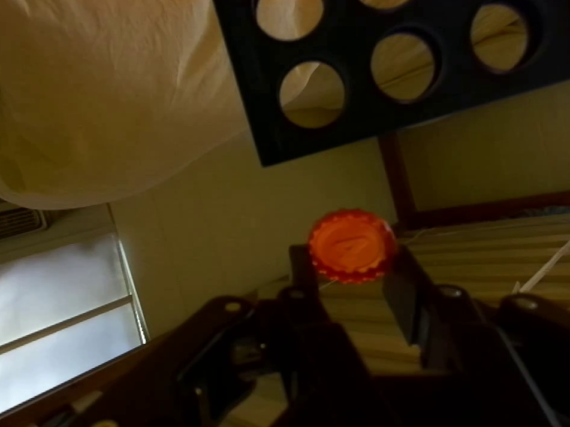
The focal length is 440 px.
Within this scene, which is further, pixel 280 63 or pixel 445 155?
pixel 445 155

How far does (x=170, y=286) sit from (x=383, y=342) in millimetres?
726

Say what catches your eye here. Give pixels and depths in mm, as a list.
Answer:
- disc [351, 245]: 159 mm

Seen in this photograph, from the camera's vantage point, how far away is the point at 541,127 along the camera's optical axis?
62.19 inches

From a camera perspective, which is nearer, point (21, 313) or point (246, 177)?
point (21, 313)

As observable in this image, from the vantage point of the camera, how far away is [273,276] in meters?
1.62

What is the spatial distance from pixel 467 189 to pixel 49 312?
1.59m

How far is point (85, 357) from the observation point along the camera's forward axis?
119.1cm

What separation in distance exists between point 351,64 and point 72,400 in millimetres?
1200

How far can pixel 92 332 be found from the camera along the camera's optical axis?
121.2cm

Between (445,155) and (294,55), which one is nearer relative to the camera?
(294,55)

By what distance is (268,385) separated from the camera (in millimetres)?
863

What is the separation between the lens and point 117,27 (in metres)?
0.38

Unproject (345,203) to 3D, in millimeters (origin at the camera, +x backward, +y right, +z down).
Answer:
(-1920, 262, -44)

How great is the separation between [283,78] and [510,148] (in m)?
1.75

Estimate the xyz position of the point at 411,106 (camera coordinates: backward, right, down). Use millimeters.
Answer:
(-156, 44, -38)

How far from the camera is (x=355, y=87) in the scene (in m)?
0.16

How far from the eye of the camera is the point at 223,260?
151.2cm
